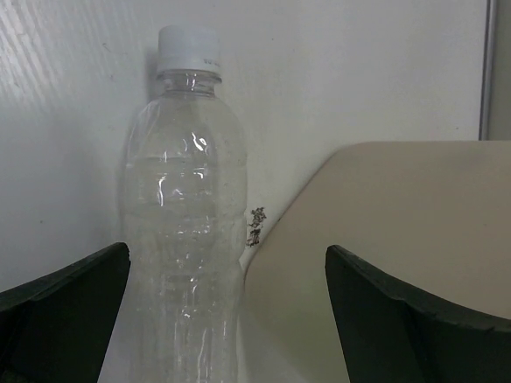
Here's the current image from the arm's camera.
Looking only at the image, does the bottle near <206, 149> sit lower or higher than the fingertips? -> Higher
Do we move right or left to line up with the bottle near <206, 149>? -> Left
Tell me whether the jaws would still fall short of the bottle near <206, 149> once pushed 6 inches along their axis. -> No
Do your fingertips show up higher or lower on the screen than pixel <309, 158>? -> Lower
